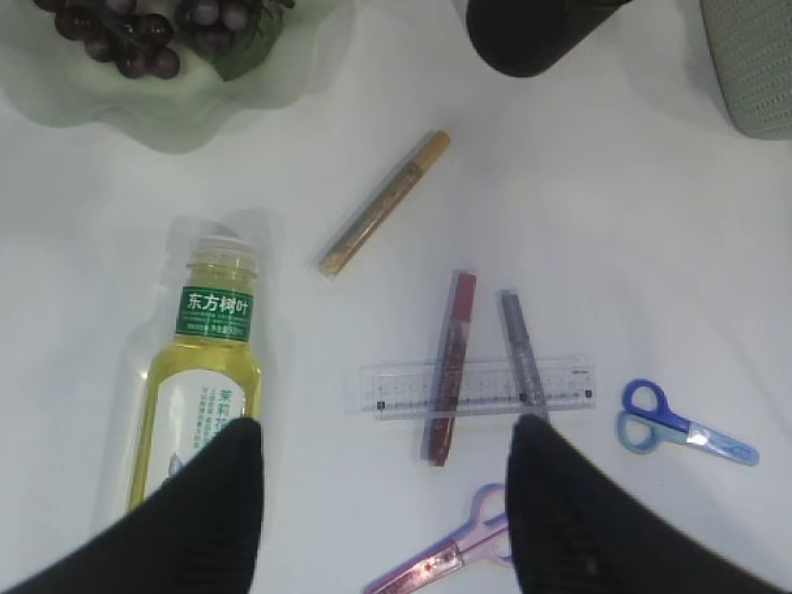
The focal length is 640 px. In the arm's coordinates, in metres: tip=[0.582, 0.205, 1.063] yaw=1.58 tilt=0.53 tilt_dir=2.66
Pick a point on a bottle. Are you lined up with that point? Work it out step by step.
Bottle: at (205, 377)
Spot straight below the gripper: (261, 389)
Gap right in the image: about -0.030 m
Gap up in the image: about 0.007 m
Image right, in the arm's axes = (cos(yaw), sin(yaw)) = (cos(1.58), sin(1.58)) = (-0.009, 1.000)
Image up, in the arm's axes = (-sin(yaw), cos(yaw)) = (-1.000, -0.009)
Move = gap right * image right + gap up * image up = -0.030 * (-0.009, 1.000) + 0.007 * (-1.000, -0.009) = (-0.007, -0.030) m
Target = tip + move = (0.582, 0.205) + (-0.007, -0.030) = (0.575, 0.175) m
Length of the move = sqrt((-0.007)^2 + (-0.030)^2) = 0.031 m
Lined up (within 0.02 m)? 0.031 >= 0.02, so no
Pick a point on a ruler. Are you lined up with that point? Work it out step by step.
Ruler: at (396, 392)
Spot straight below the gripper: (261, 389)
Gap right in the image: about 0.093 m
Gap up in the image: about -0.005 m
Image right, in the arm's axes = (cos(yaw), sin(yaw)) = (cos(1.58), sin(1.58)) = (-0.009, 1.000)
Image up, in the arm's axes = (-sin(yaw), cos(yaw)) = (-1.000, -0.009)
Move = gap right * image right + gap up * image up = 0.093 * (-0.009, 1.000) + (-0.005) * (-1.000, -0.009) = (0.004, 0.093) m
Target = tip + move = (0.582, 0.205) + (0.004, 0.093) = (0.586, 0.298) m
Length of the move = sqrt(0.004^2 + 0.093^2) = 0.093 m
Lined up (within 0.02 m)? 0.093 >= 0.02, so no
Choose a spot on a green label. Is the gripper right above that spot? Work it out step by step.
Green label: at (219, 313)
Spot straight below the gripper: (261, 389)
Gap right in the image: about -0.024 m
Gap up in the image: about 0.041 m
Image right, in the arm's axes = (cos(yaw), sin(yaw)) = (cos(1.58), sin(1.58)) = (-0.009, 1.000)
Image up, in the arm's axes = (-sin(yaw), cos(yaw)) = (-1.000, -0.009)
Move = gap right * image right + gap up * image up = -0.024 * (-0.009, 1.000) + 0.041 * (-1.000, -0.009) = (-0.041, -0.024) m
Target = tip + move = (0.582, 0.205) + (-0.041, -0.024) = (0.541, 0.181) m
Length of the move = sqrt((-0.041)^2 + (-0.024)^2) = 0.048 m
Lined up (within 0.02 m)? 0.048 >= 0.02, so no
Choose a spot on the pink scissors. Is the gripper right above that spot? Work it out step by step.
Pink scissors: at (471, 542)
Spot straight below the gripper: (261, 389)
Gap right in the image: about 0.144 m
Gap up in the image: about -0.102 m
Image right, in the arm's axes = (cos(yaw), sin(yaw)) = (cos(1.58), sin(1.58)) = (-0.009, 1.000)
Image up, in the arm's axes = (-sin(yaw), cos(yaw)) = (-1.000, -0.009)
Move = gap right * image right + gap up * image up = 0.144 * (-0.009, 1.000) + (-0.102) * (-1.000, -0.009) = (0.101, 0.145) m
Target = tip + move = (0.582, 0.205) + (0.101, 0.145) = (0.683, 0.350) m
Length of the move = sqrt(0.101^2 + 0.145^2) = 0.177 m
Lined up (within 0.02 m)? 0.177 >= 0.02, so no
